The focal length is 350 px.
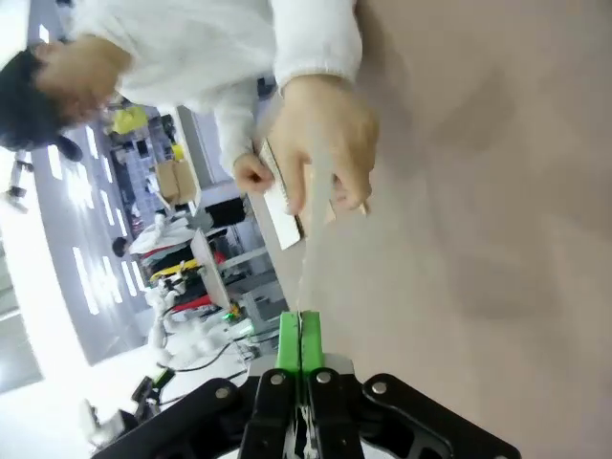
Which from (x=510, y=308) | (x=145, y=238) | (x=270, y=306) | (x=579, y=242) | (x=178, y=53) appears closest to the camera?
(x=579, y=242)

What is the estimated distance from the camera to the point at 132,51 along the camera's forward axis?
16.69 inches

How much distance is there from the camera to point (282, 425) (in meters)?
0.08

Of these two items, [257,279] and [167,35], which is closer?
[167,35]

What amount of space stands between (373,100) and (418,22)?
0.11m

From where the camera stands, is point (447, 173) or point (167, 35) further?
point (167, 35)

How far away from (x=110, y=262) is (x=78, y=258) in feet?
2.71

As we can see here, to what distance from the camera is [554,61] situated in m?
0.17

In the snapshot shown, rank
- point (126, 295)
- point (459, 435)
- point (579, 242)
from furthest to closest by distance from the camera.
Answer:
1. point (126, 295)
2. point (579, 242)
3. point (459, 435)

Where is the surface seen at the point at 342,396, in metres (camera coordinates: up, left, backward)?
(-0.043, -0.010, -0.089)

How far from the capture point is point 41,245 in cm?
300.7

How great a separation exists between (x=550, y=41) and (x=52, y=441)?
13.488 feet

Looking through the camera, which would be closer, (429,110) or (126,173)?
(429,110)

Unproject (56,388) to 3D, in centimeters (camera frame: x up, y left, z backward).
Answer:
(-152.9, 256.3, -268.3)

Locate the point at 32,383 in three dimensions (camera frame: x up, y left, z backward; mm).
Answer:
(-1503, 2852, -2590)

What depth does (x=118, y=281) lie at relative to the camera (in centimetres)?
457.4

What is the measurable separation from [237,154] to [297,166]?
0.45m

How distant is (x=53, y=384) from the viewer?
105.51 inches

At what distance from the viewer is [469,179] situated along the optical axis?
0.28 meters

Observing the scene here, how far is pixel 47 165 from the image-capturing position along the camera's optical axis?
11.314ft

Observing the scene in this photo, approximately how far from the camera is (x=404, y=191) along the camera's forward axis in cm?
36.6

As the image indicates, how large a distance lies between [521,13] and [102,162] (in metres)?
5.84

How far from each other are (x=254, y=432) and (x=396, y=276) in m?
0.38
